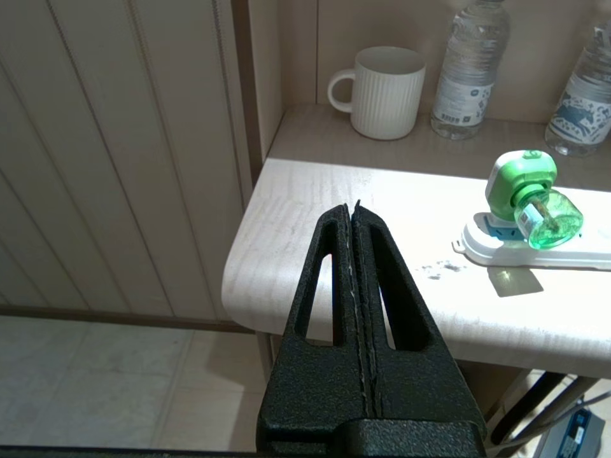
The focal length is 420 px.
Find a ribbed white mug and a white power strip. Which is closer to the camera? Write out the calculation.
Ribbed white mug: pixel (384, 119), depth ≈ 56.5 cm
White power strip: pixel (594, 250), depth ≈ 41.3 cm
Comparison: 41.3 < 56.5
Closer: white power strip
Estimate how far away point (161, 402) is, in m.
1.28
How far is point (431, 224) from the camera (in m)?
0.47
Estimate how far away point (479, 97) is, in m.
0.54
